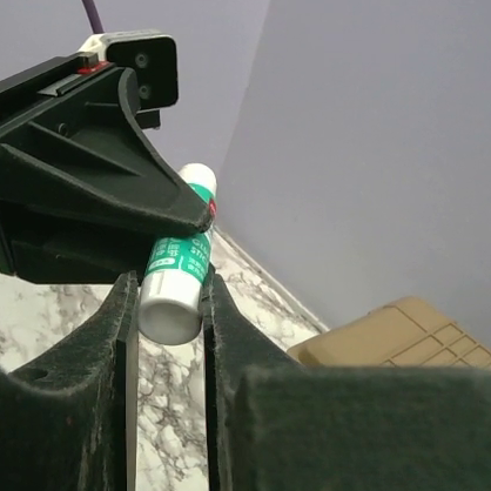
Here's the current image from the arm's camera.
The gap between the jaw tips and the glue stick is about 0.021 metres.
